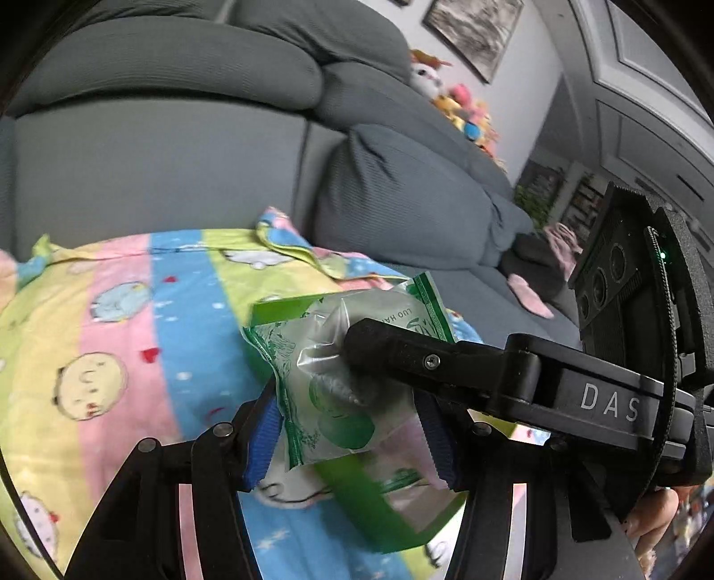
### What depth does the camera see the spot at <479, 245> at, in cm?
The spot at <479, 245> sits about 94 cm away.

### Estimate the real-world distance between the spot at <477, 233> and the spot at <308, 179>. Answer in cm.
62 cm

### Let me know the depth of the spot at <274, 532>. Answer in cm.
I'd say 16 cm.

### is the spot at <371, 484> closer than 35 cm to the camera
Yes

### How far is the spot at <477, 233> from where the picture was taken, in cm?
It's about 90 cm away.

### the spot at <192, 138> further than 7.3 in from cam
Yes

